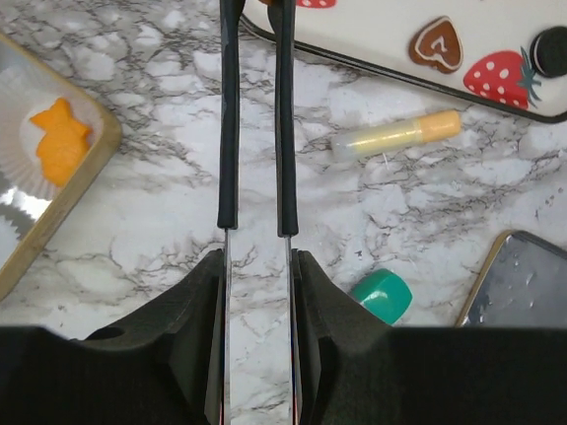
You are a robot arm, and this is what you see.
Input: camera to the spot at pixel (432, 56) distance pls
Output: 33.4 cm.
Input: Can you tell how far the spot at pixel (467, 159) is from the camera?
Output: 36.8 cm.
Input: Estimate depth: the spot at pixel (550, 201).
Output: 39.3 cm.
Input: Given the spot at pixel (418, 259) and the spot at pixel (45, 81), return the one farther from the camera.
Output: The spot at pixel (418, 259).
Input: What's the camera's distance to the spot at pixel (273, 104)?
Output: 32.3 cm.
